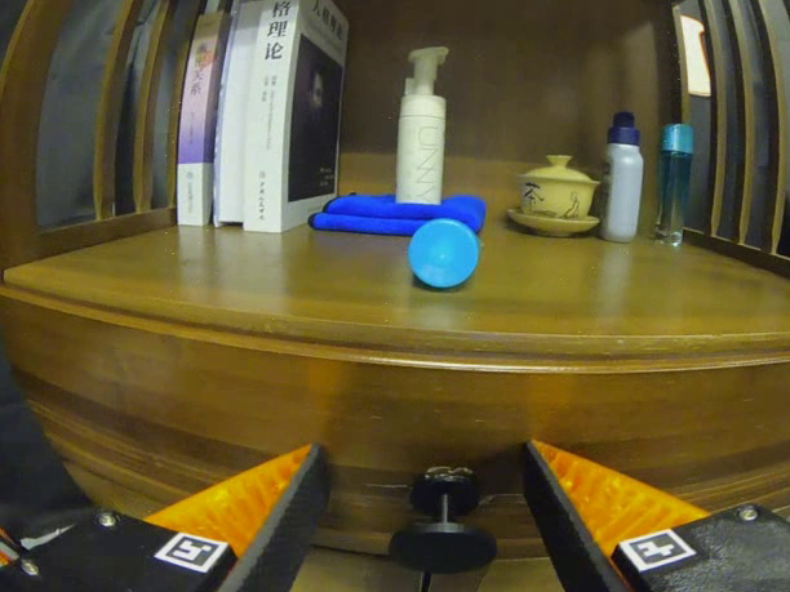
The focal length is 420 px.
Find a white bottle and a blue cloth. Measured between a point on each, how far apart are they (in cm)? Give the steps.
White bottle: pixel (421, 129), depth ≈ 35.7 cm
Blue cloth: pixel (358, 213), depth ≈ 34.3 cm
Difference across the image ≈ 10.4 cm
Depth difference = 35.7 − 34.3 = 1.4 cm
Distance = √(difference across the image² + depth difference²) = √(10.4² + 1.4²) = 10.5 cm
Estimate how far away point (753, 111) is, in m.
0.271
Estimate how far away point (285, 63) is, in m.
0.282
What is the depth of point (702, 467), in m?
0.143
